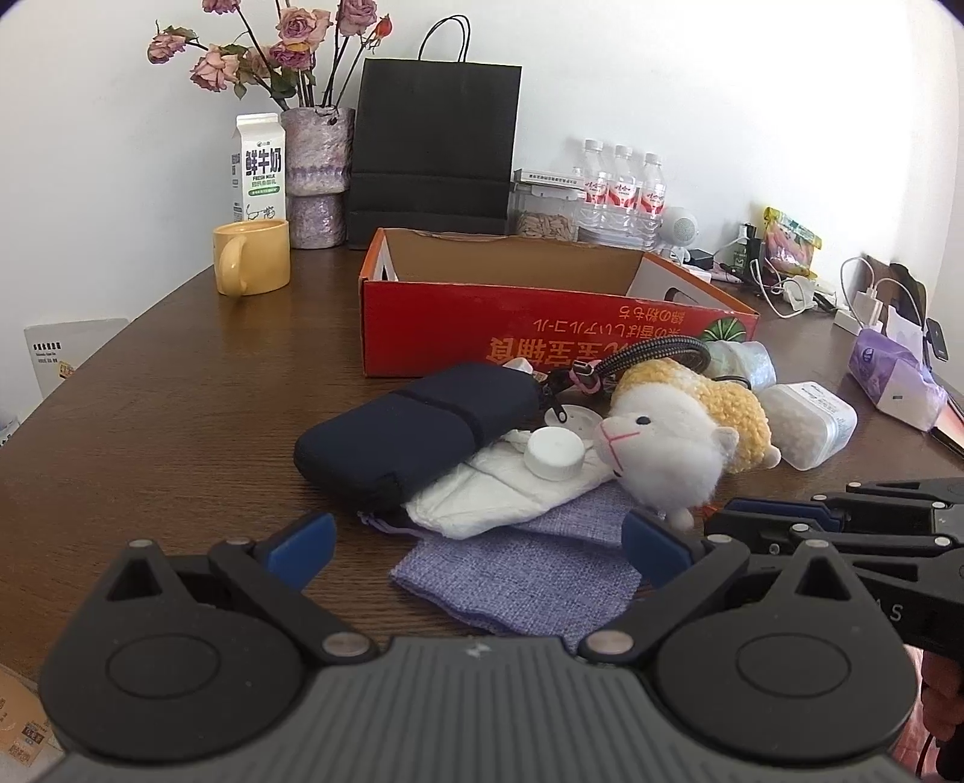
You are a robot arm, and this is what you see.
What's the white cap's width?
~2.7 cm
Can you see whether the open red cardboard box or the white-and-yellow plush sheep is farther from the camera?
the open red cardboard box
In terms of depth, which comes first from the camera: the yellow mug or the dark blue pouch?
the dark blue pouch
